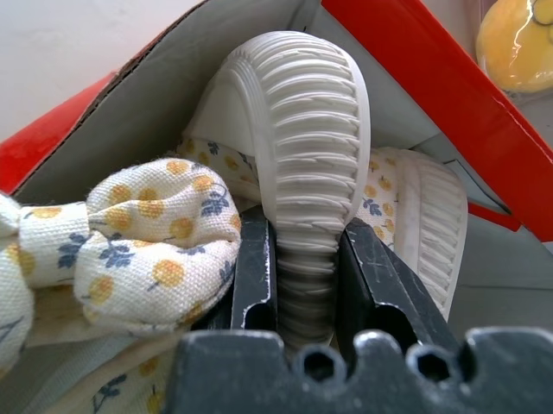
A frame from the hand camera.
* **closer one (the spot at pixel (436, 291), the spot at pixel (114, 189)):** spot at pixel (114, 189)
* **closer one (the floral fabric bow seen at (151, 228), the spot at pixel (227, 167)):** floral fabric bow seen at (151, 228)
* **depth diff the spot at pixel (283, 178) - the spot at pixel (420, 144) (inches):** -1.9
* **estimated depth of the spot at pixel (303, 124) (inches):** 2.9
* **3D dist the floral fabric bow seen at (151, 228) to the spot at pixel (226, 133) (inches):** 1.5
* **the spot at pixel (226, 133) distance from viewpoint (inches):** 3.6
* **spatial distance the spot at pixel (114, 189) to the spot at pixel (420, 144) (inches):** 4.1
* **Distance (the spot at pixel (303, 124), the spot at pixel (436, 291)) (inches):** 2.5
